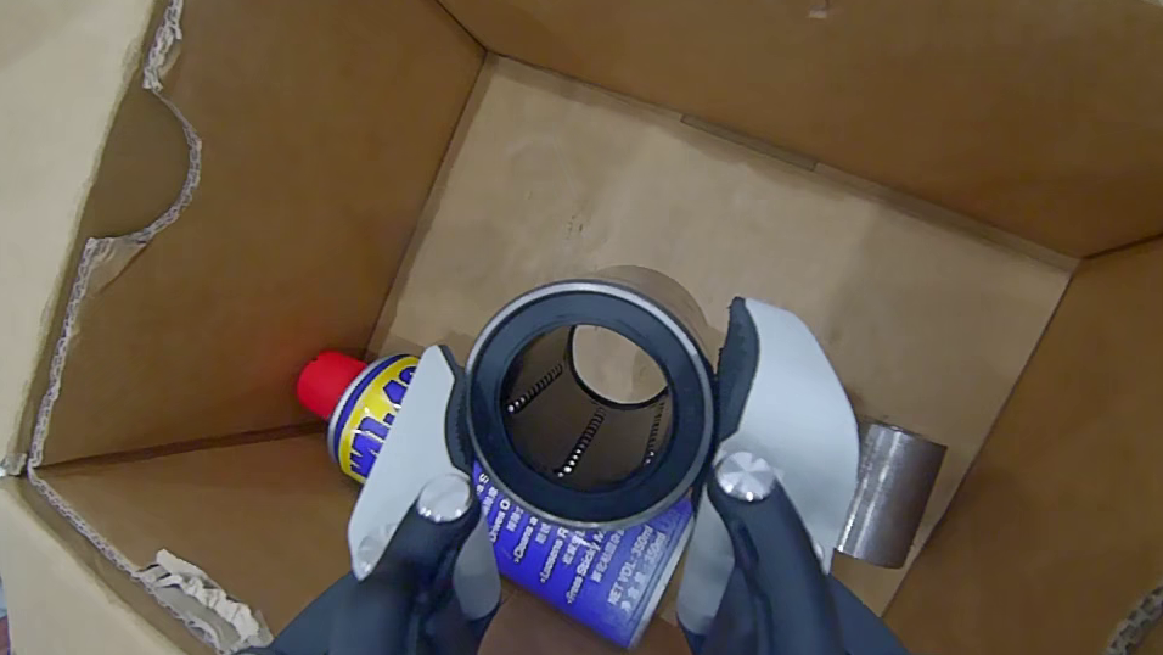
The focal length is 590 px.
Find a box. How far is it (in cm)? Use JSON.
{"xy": [1016, 60], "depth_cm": 12.8}
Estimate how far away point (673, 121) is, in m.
0.269
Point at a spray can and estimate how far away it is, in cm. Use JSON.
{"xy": [606, 582], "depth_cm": 21.5}
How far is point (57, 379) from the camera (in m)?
0.182
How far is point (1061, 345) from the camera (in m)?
0.209
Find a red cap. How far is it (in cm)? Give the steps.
Position in the image: (330, 373)
Endpoints: (306, 408), (344, 353)
Size in the image = √((344 − 306)² + (408 − 353)²) = 67 px
True size ≈ 3.1 cm
Distance from the camera = focal length × true size ÷ size in the image = 590 × 3.1 ÷ 67 = 27.3 cm
